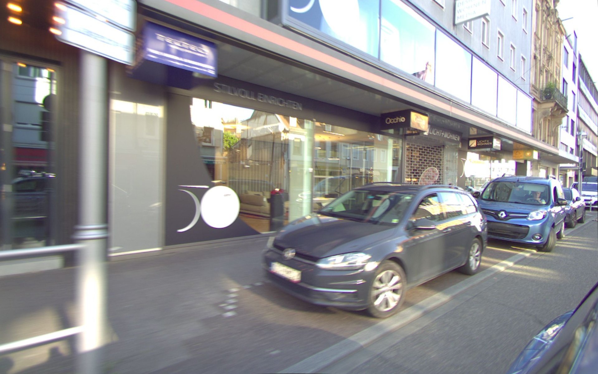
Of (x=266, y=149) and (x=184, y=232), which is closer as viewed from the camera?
(x=184, y=232)

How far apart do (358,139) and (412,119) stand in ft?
13.6

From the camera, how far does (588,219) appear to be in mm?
13320

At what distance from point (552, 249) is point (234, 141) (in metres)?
10.4

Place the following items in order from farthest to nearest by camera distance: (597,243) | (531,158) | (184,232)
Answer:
(531,158), (597,243), (184,232)

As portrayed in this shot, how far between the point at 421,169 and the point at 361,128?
3.91 m

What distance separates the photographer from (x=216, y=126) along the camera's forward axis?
10.2m

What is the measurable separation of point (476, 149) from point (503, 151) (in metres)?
4.15

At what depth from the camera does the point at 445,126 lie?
456 inches

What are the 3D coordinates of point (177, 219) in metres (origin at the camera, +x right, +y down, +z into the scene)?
(-2.22, 0.65, 5.87)

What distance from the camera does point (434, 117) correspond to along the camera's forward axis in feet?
34.0

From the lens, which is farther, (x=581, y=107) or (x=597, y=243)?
(x=581, y=107)

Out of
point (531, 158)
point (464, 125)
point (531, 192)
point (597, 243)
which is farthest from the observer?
point (531, 158)

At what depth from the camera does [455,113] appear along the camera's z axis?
32.0 ft

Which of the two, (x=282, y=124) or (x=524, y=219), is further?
(x=282, y=124)

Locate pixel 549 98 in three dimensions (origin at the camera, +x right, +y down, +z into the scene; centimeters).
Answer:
(1958, -629, 2378)

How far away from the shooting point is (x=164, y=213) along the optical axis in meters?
5.65

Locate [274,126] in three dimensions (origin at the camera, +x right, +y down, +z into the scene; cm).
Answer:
(-66, -178, 999)

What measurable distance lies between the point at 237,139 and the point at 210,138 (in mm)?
1847

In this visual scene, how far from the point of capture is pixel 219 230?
21.1 ft

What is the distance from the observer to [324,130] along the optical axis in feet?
35.1

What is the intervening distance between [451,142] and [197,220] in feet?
38.5

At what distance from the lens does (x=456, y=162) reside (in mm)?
13892
